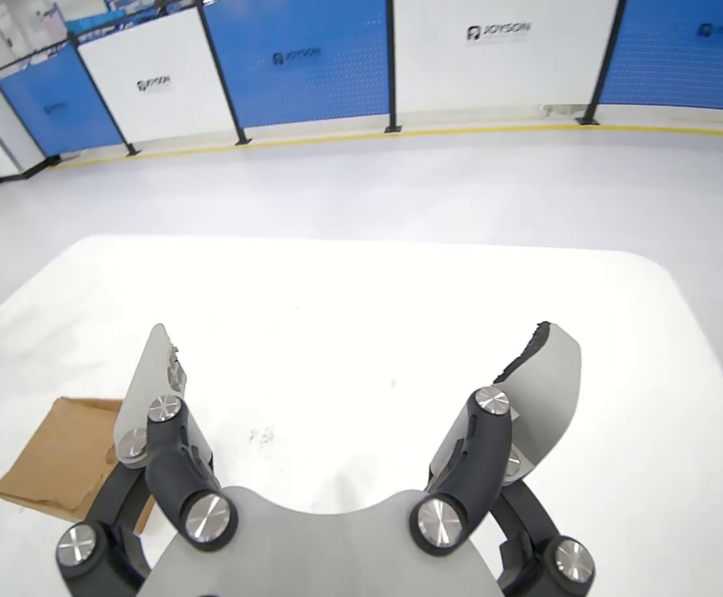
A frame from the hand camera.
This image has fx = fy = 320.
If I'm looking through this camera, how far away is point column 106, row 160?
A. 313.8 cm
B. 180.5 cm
A
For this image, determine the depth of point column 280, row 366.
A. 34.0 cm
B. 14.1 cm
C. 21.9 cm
A
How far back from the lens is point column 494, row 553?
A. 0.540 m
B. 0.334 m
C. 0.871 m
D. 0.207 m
D
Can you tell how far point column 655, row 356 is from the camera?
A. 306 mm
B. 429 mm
A
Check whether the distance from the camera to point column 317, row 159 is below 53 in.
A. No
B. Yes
A
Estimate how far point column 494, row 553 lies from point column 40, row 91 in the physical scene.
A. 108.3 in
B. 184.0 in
B
